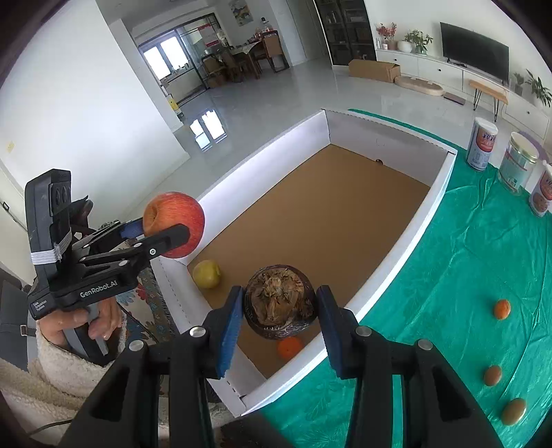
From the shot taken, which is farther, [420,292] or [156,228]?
[420,292]

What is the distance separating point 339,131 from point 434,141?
21.3 centimetres

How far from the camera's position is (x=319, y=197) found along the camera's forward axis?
382 millimetres

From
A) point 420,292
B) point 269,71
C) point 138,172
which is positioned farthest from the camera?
point 269,71

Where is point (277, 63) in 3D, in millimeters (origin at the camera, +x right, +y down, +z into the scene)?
(-30, -3351, 3099)

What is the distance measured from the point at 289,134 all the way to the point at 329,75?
2.890 m

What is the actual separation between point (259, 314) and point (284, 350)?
0.170 meters

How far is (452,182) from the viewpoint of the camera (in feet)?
1.040

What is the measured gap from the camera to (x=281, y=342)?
24.5 cm

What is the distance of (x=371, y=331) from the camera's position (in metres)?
0.074

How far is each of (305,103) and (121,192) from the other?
6.530 feet

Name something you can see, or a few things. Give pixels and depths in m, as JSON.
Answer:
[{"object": "orange", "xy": [290, 347], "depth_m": 0.235}, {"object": "yellow fruit", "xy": [206, 274], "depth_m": 0.316}, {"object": "tabletop", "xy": [449, 276], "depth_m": 0.239}, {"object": "white box", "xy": [394, 270], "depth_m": 0.193}, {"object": "dark dried-looking fruit", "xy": [280, 302], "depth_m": 0.098}]

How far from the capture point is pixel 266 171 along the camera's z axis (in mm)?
396

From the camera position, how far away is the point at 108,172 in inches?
51.70

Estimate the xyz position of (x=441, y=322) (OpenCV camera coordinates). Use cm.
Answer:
(22.4, 11.7, 21.1)

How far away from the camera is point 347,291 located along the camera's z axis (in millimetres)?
275

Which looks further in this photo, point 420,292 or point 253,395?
point 420,292

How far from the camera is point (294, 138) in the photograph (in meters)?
0.393
